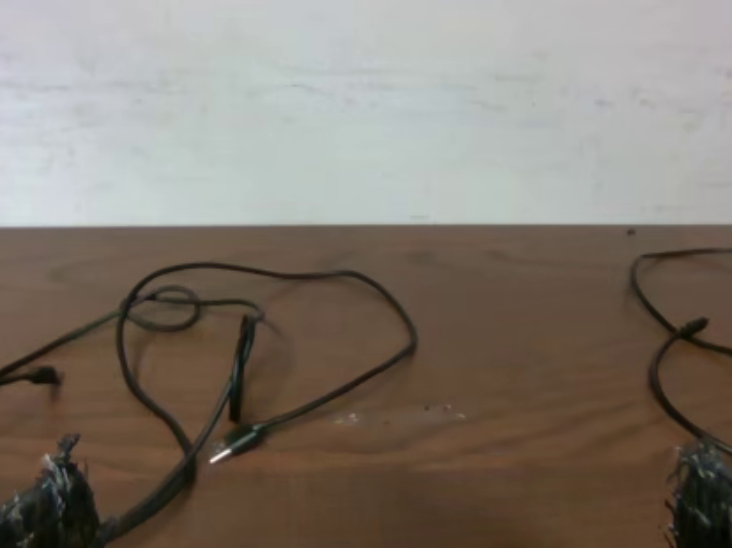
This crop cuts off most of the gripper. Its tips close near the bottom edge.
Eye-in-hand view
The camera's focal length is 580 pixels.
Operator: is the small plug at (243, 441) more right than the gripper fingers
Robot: No
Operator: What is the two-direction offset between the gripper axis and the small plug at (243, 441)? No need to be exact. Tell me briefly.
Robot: It's 8 cm to the left and 13 cm down.
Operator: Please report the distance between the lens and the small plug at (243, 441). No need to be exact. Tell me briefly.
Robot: The camera is 33 cm from the small plug at (243, 441).
